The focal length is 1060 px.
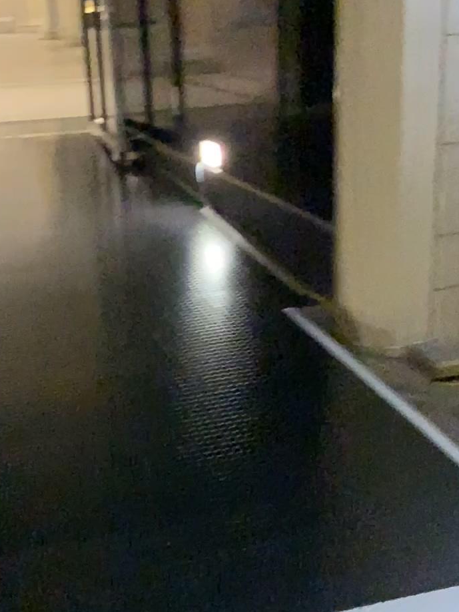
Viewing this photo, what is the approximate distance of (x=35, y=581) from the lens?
2.72m

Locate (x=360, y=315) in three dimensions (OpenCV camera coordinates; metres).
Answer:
(0.55, 0.05, 4.48)

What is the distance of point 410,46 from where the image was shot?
4095 mm

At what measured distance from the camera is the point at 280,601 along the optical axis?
2623 millimetres

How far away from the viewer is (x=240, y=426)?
3.50 meters

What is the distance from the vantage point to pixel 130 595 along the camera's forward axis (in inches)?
105

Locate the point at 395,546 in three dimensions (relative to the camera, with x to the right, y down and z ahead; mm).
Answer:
(452, 653, 2846)

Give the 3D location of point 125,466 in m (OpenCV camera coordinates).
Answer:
(-0.32, 0.50, 3.27)

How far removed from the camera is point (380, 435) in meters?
3.40

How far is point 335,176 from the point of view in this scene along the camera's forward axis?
4479 mm

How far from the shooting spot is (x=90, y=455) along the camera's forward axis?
3.34 m

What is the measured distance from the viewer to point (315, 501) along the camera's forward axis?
3.07 metres
